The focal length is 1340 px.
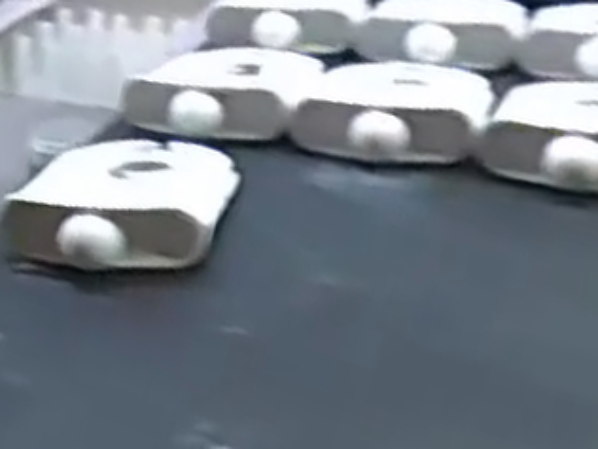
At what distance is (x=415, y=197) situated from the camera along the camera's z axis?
406 mm

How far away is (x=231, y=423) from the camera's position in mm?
303

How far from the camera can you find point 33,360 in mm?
319

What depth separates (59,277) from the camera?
0.35 meters

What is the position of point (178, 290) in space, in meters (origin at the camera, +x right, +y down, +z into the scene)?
(-0.032, 0.018, 0.355)

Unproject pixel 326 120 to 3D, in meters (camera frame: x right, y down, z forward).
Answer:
(0.008, -0.033, 0.428)

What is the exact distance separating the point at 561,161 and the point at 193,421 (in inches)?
5.98

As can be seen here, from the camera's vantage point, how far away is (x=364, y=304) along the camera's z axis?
0.35 m

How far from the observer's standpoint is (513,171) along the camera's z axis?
0.42m

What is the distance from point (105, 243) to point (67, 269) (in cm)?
1.3

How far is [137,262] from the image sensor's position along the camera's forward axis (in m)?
0.36

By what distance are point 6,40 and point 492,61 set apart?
51.1 cm

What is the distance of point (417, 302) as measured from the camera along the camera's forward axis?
1.166 feet

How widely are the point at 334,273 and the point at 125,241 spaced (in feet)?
0.18

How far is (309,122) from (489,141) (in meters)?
0.06

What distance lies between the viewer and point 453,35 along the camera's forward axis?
49.6 cm

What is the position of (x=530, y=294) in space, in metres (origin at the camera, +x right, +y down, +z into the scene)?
(0.058, 0.018, 0.360)

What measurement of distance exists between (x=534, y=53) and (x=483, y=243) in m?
0.13
